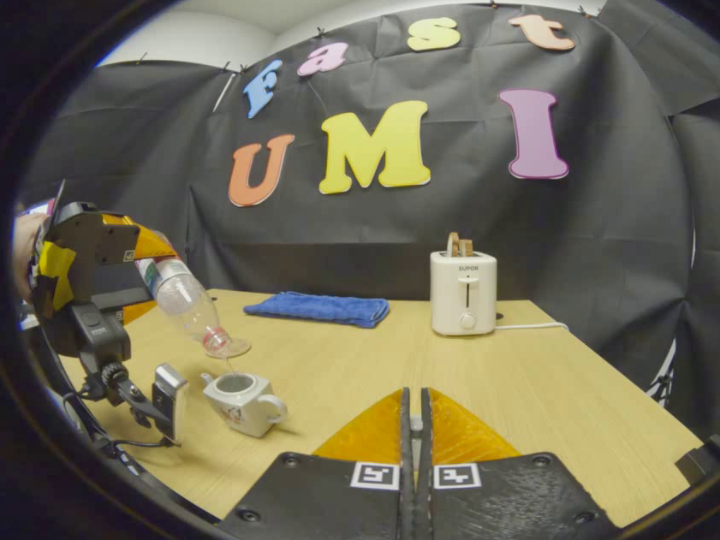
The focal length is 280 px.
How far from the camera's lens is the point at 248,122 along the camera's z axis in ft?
3.342

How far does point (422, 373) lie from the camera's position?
13.92 inches

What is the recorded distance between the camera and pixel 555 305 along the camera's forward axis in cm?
59.2

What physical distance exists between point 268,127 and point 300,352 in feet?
3.323

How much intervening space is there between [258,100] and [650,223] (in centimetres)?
159.5

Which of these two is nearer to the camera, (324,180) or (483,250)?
(483,250)

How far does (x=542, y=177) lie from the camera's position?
20.71 inches

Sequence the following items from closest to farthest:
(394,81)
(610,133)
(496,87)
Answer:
(610,133), (496,87), (394,81)

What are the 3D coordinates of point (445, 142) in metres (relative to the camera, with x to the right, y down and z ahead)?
(0.218, -0.402, 0.651)

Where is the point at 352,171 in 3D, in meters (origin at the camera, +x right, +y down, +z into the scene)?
(-0.035, -0.344, 0.801)

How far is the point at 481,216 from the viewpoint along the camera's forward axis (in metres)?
0.635

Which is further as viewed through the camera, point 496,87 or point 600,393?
point 496,87

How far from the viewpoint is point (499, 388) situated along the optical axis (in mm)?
278

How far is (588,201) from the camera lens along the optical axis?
0.484 m

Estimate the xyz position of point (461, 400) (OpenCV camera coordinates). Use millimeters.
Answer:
(111, 174, 269)

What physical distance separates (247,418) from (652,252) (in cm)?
87.9

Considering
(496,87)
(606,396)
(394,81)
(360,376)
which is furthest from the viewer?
(394,81)

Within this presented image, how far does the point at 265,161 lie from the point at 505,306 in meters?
1.018

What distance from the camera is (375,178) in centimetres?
77.0

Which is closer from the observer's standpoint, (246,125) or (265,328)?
(265,328)

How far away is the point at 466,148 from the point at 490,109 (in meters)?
0.163

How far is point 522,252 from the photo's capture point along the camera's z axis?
0.614 m

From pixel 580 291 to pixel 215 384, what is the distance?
787 mm
